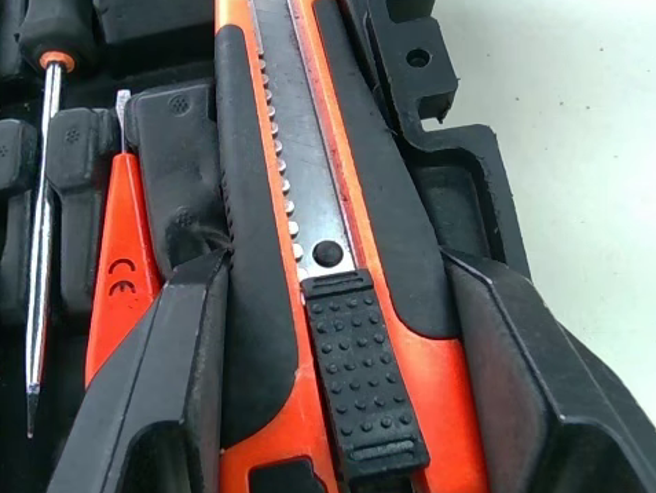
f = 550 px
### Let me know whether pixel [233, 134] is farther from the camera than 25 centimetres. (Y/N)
N

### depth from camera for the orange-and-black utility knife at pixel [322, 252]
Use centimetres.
10.4 centimetres

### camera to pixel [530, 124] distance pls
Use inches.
5.5 inches

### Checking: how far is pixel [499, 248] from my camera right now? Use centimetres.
9.9 centimetres

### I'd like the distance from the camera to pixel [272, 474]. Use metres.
0.083 metres

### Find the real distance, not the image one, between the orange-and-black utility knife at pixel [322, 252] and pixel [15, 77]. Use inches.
4.0 inches

